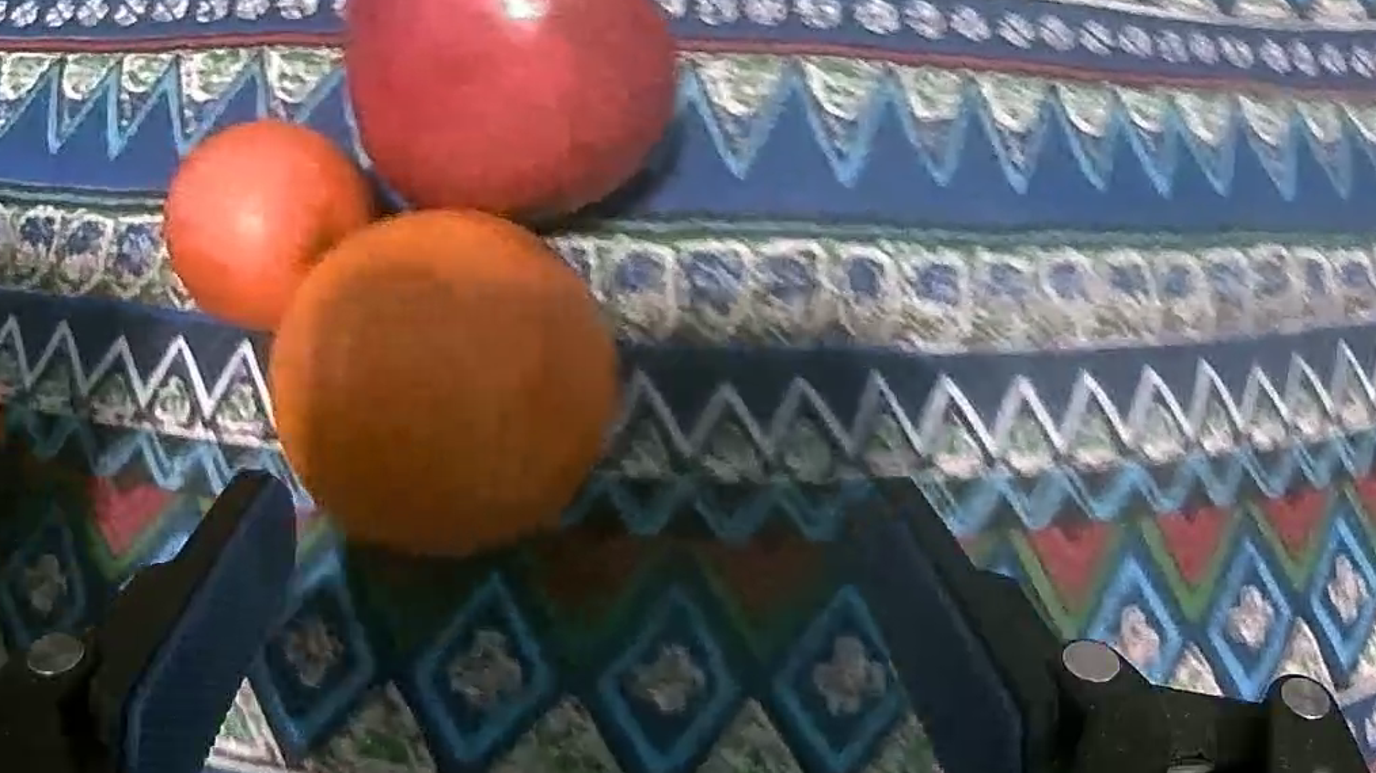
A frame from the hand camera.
Which side of the image would the red apple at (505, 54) move toward on its way to the red fruit at (263, 195), the left or the right?
(1) right (2) left
=> 2
Does the red fruit at (263, 195) need to move down or up in the image so that it reaches the red apple?
(1) down (2) up
=> 2
Is the large bright orange at (444, 385) too wide for a 9cm grip?
(1) No (2) Yes
=> 1
